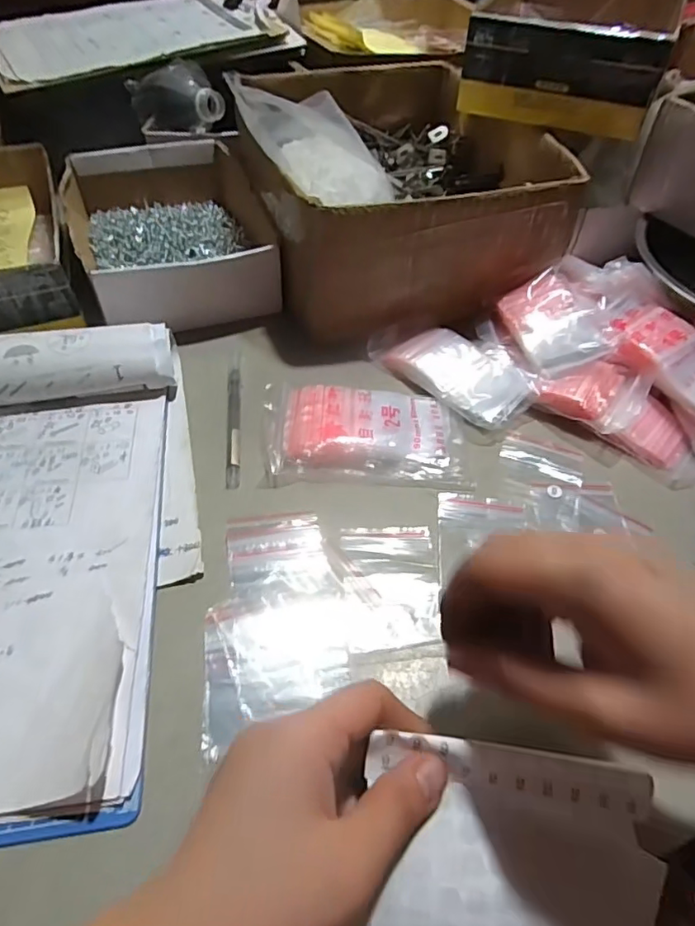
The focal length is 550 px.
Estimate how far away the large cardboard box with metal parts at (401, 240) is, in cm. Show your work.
Opposite edges: (247, 174), (588, 176)
Physical span ≈ 34.5 cm
Apparent span = √((588 - 247)² + (176 - 174)²) = 341 px
Depth = focal length · physical span / apparent span = 550 · 34.5 / 341 = 55.6 cm
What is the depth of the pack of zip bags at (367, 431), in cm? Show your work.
Opposite edges: (263, 436), (464, 440)
Physical span ≈ 14.8 cm
Apparent span = √((464 - 263)² + (440 - 436)²) = 201 px
Depth = focal length · physical span / apparent span = 550 · 14.8 / 201 = 40.5 cm
